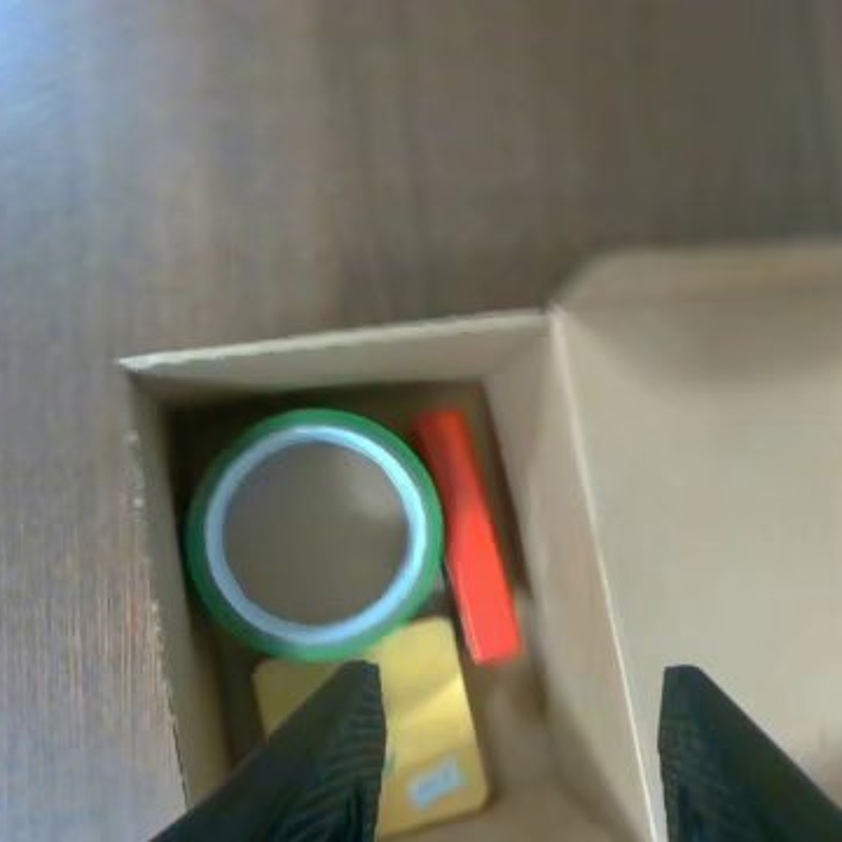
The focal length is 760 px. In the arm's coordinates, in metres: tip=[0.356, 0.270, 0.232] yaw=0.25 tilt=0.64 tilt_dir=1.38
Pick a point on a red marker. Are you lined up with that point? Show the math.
Red marker: at (475, 562)
Spot straight below the gripper: (357, 579)
Gap right in the image: about 0.043 m
Gap up in the image: about 0.008 m
Image right, in the arm's axes = (cos(yaw), sin(yaw)) = (cos(0.25), sin(0.25)) = (0.969, 0.247)
Image up, in the arm's axes = (-sin(yaw), cos(yaw)) = (-0.247, 0.969)
Move = gap right * image right + gap up * image up = 0.043 * (0.969, 0.247) + 0.008 * (-0.247, 0.969) = (0.040, 0.018) m
Goal = tip + move = (0.356, 0.270) + (0.040, 0.018) = (0.396, 0.288) m
Distance to move = sqrt(0.040^2 + 0.018^2) = 0.044 m
Lined up (within 0.02 m)? 0.044 >= 0.02, so no
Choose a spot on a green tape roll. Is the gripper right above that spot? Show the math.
Green tape roll: at (300, 642)
Spot straight below the gripper: (357, 579)
Gap right in the image: about -0.022 m
Gap up in the image: about -0.019 m
Image right, in the arm's axes = (cos(yaw), sin(yaw)) = (cos(0.25), sin(0.25)) = (0.969, 0.247)
Image up, in the arm's axes = (-sin(yaw), cos(yaw)) = (-0.247, 0.969)
Move = gap right * image right + gap up * image up = -0.022 * (0.969, 0.247) + (-0.019) * (-0.247, 0.969) = (-0.017, -0.024) m
Goal = tip + move = (0.356, 0.270) + (-0.017, -0.024) = (0.339, 0.246) m
Distance to move = sqrt((-0.017)^2 + (-0.024)^2) = 0.029 m
Lined up (within 0.02 m)? 0.029 >= 0.02, so no
